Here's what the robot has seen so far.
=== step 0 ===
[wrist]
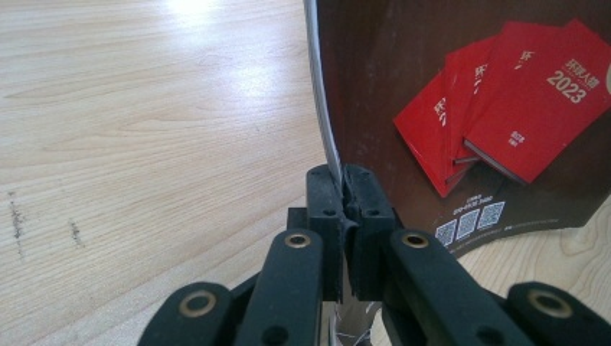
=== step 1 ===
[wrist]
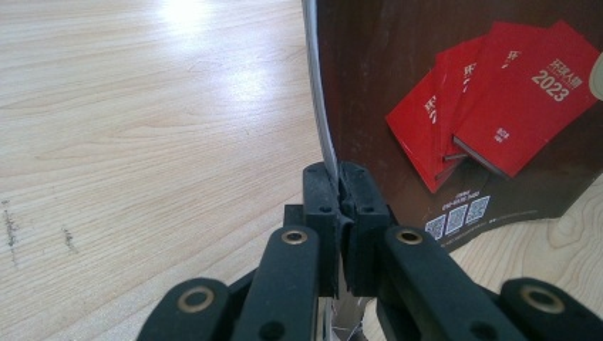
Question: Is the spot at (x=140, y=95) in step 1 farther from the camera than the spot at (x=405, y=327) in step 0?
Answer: yep

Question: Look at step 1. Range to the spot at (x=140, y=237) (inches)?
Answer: 6 inches

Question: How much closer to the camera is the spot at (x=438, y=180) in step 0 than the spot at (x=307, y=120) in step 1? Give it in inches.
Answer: 3 inches

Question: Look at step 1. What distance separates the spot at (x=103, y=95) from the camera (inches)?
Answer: 9 inches

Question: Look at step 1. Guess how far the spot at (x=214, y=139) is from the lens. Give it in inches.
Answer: 8 inches

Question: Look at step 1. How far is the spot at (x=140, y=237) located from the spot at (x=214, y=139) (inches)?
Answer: 3 inches

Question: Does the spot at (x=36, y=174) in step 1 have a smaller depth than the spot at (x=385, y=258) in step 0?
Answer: nope

